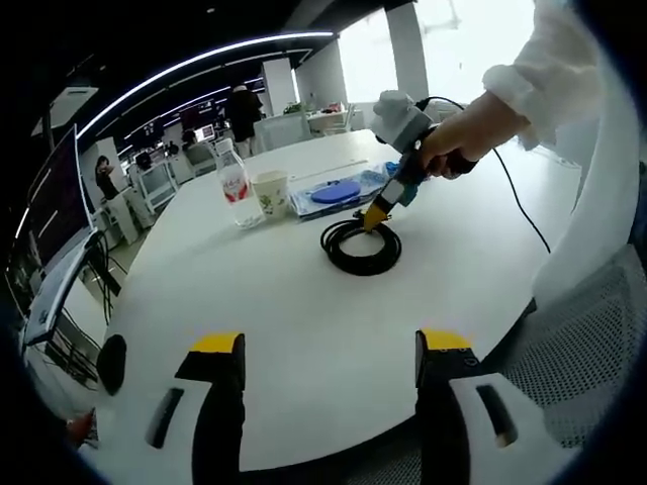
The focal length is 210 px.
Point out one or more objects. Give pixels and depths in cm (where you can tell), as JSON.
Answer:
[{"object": "mesh chair", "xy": [595, 344]}, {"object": "bottle", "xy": [234, 188], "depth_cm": 34.5}]

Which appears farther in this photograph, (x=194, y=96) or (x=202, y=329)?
(x=194, y=96)

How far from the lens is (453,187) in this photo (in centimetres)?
41.9

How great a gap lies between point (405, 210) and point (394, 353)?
0.262m

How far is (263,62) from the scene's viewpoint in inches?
158.69

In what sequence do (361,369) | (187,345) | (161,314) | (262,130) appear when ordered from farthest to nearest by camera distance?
(262,130)
(161,314)
(187,345)
(361,369)

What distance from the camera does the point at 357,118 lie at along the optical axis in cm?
328.0

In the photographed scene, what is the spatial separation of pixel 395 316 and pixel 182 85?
6.339m

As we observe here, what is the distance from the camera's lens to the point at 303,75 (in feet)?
16.283

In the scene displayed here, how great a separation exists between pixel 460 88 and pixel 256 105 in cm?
260.2

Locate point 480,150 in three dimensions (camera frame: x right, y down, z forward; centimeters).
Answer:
(17.9, -10.7, 19.0)

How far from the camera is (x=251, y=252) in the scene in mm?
337

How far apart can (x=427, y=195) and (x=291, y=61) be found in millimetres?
6729

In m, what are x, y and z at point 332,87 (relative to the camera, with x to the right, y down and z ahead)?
(0.054, -3.703, 4.206)

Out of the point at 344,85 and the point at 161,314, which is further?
the point at 344,85

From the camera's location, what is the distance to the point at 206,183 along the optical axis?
31.29 inches

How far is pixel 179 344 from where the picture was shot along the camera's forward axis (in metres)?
0.200

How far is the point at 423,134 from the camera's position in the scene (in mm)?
227
